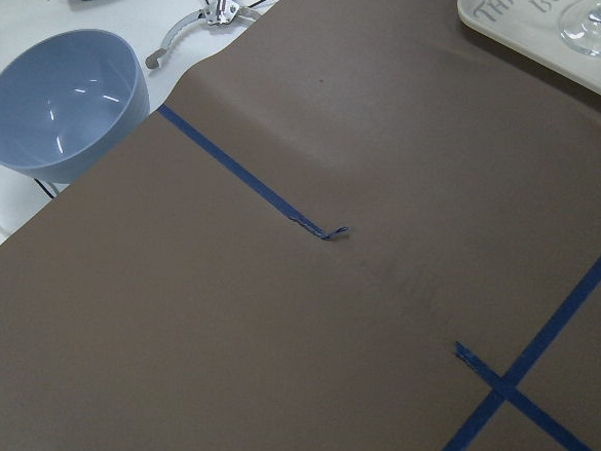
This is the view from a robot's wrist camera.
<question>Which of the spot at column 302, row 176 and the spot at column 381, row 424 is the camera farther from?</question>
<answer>the spot at column 302, row 176</answer>
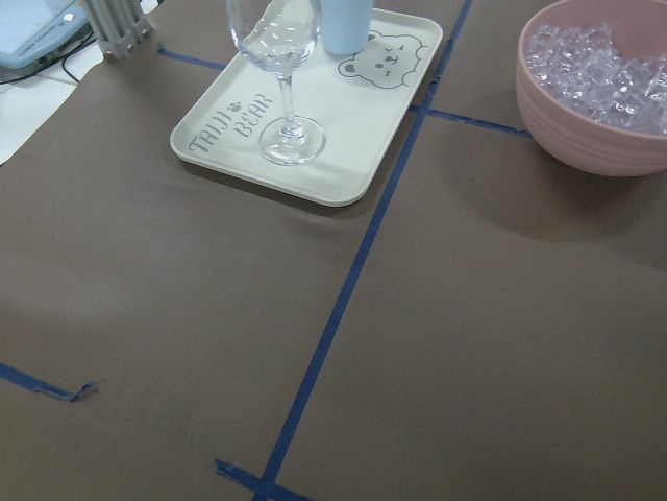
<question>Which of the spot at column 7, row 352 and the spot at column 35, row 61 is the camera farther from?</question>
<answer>the spot at column 35, row 61</answer>
